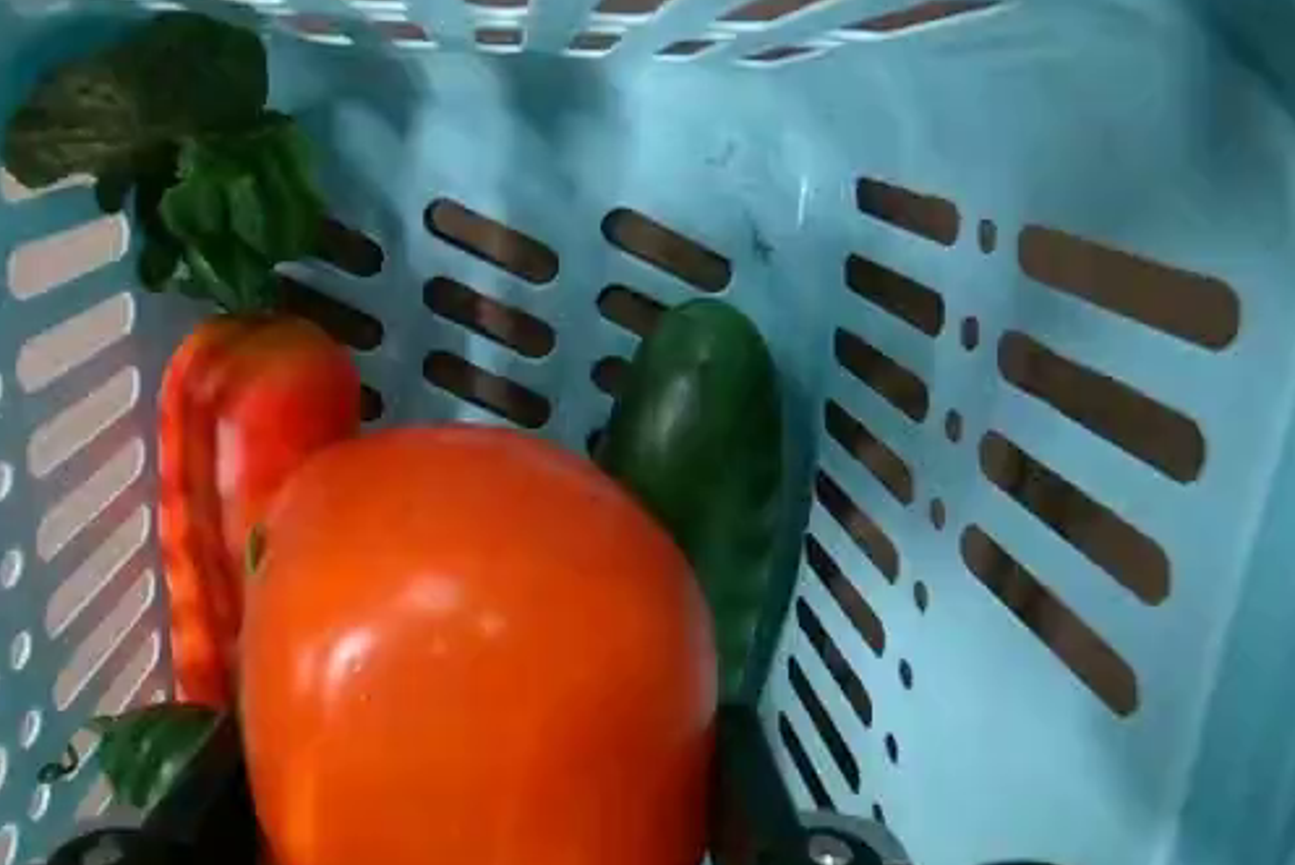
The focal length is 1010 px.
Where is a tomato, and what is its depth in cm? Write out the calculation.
Position in the image: (481, 657)
Endpoints: (241, 714), (711, 714)
Apparent span = 711 - 241 = 470 px
Physical span ≈ 5.8 cm
Distance = focal length × physical span / apparent span = 1010 × 5.8 / 470 = 12.5 cm
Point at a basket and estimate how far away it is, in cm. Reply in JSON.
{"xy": [933, 69], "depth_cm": 15.5}
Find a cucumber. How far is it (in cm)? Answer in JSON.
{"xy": [695, 429], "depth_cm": 21.7}
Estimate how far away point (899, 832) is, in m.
0.194
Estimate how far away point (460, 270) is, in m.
0.239
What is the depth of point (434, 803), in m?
0.112
